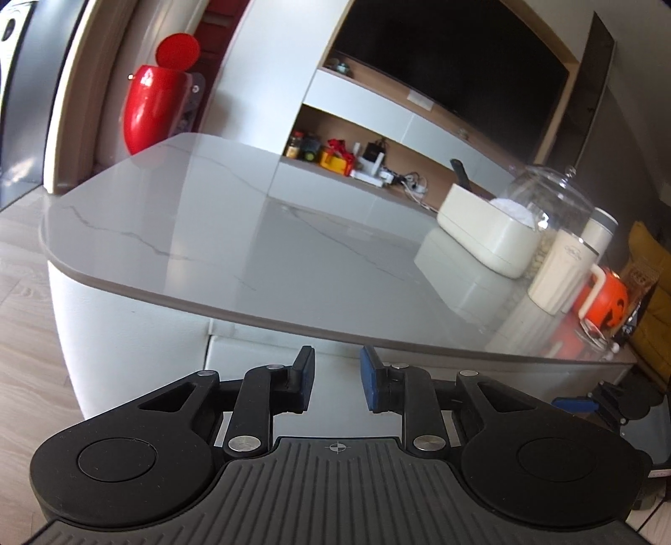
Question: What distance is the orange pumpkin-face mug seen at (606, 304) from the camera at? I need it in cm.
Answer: 48.0 centimetres

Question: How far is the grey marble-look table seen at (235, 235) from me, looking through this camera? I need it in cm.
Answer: 25.2 centimetres

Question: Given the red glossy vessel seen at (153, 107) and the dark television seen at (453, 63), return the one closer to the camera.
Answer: the red glossy vessel

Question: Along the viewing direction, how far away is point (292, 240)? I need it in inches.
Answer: 11.4 inches

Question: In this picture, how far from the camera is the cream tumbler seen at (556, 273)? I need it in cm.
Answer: 45.2 centimetres

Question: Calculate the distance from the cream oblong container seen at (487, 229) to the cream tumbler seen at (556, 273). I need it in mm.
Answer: 156 millimetres

